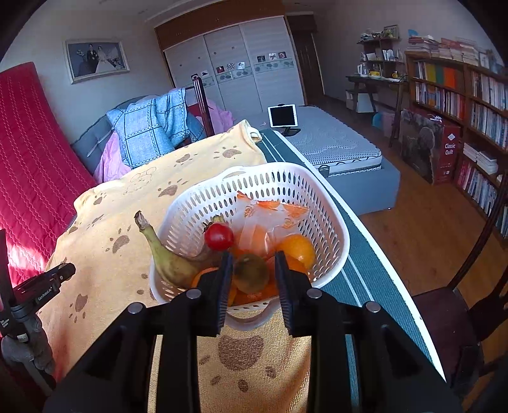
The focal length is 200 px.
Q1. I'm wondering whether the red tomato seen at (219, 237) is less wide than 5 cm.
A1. yep

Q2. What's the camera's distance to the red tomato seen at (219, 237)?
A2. Somewhere near 0.189 m.

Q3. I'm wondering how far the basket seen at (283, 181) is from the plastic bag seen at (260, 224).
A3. It's about 0.075 m.

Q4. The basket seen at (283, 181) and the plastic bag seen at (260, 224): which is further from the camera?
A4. The basket is more distant.

